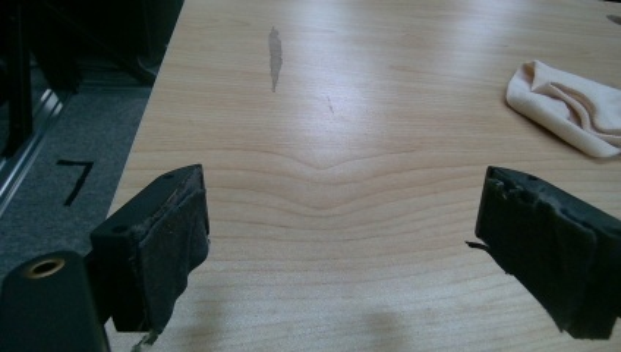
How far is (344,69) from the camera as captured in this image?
22.9 centimetres

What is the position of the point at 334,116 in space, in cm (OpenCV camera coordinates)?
(1.4, -3.6, 19.0)

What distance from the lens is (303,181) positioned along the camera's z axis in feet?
0.50

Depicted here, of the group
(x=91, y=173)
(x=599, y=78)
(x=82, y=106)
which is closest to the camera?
(x=599, y=78)

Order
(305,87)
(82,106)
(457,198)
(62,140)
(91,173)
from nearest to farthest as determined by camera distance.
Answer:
(457,198)
(305,87)
(91,173)
(62,140)
(82,106)

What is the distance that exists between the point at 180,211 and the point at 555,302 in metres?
0.09

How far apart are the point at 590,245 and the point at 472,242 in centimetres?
8.3

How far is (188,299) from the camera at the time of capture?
0.11 meters

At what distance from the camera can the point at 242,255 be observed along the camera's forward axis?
0.12 meters

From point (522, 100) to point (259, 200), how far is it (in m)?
0.20

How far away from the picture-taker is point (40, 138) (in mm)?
1103

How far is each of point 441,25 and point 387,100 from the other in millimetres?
166

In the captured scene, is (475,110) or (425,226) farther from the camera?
(475,110)

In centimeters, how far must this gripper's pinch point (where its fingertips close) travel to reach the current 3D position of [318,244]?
2.8

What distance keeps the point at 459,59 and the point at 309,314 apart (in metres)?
0.25

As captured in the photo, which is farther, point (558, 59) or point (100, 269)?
point (558, 59)

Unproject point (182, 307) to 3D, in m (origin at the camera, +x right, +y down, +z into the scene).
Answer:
(-0.043, 0.044, 0.107)

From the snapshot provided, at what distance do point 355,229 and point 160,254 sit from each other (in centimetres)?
8.7

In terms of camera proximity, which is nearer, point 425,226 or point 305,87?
point 425,226

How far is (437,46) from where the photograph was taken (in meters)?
0.28

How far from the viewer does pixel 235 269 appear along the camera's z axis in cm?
11.9

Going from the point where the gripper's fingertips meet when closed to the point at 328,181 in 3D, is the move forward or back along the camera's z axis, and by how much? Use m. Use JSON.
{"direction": "forward", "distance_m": 0.041}

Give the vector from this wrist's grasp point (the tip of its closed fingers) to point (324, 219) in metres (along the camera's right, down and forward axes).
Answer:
(-0.004, 0.011, 0.026)

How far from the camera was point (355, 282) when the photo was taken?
0.12m

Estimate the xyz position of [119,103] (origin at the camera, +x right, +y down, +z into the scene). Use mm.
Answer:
(-781, -297, 1289)

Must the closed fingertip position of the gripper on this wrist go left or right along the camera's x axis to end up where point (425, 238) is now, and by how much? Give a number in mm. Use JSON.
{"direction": "right", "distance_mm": 41}

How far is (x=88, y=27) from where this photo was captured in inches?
50.24
